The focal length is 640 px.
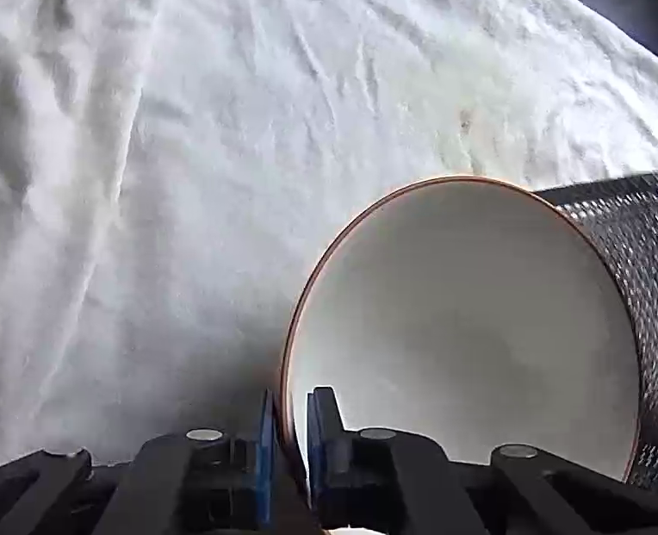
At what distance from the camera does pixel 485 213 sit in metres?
0.174

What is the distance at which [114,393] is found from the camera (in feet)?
0.610

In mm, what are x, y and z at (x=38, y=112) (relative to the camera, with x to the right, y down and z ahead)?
(-90, -48, 183)

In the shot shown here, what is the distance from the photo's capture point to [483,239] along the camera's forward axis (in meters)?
0.178

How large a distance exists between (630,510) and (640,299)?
0.390 feet

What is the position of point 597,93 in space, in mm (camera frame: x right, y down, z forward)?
(135, -85, 294)

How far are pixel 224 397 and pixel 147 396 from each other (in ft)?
0.079

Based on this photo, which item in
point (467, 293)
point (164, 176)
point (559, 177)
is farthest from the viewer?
point (559, 177)

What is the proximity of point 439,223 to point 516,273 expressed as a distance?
31 millimetres

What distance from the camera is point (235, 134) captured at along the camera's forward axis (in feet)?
0.715

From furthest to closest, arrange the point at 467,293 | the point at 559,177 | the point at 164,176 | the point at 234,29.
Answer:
the point at 559,177
the point at 234,29
the point at 164,176
the point at 467,293

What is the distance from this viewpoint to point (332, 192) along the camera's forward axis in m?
0.228

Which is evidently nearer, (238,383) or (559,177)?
(238,383)

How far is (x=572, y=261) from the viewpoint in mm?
182

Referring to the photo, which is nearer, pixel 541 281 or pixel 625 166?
pixel 541 281

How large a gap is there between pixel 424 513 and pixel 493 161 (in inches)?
8.02

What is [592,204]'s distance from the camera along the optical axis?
0.607 ft

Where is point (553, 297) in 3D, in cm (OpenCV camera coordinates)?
(6.7, 0.9, 18.5)

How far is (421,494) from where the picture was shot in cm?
8.3

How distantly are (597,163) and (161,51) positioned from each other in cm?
20.0

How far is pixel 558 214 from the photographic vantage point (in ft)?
0.576

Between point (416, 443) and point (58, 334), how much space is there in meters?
0.122

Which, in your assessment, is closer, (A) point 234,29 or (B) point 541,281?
(B) point 541,281
